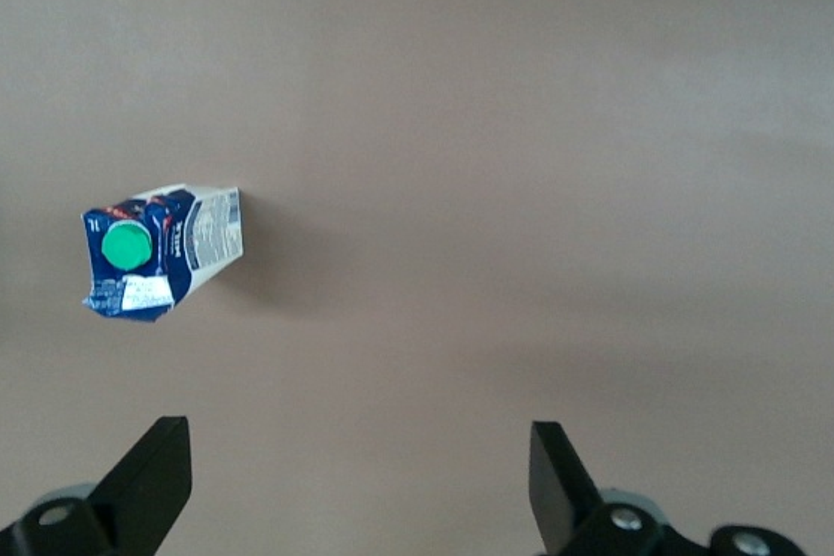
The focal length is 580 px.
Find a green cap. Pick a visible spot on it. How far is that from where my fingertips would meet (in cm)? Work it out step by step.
Where the fingertips would meet: pixel (366, 435), depth ≈ 16.4 cm
Green cap: pixel (126, 244), depth ≈ 39.6 cm
Ahead = object depth - fingertip depth = 39.6 - 16.4 = 23.2 cm
Right of the fingertips ≈ -18.0 cm
Down from the fingertips ≈ -4.6 cm
Total distance = sqrt(ahead^2 + right^2 + down^2) = sqrt(23.2^2 + (-18.0)^2 + (-4.6)^2) = 29.7 cm
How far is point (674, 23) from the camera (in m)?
0.580
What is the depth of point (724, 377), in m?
0.637
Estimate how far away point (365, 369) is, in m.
0.627
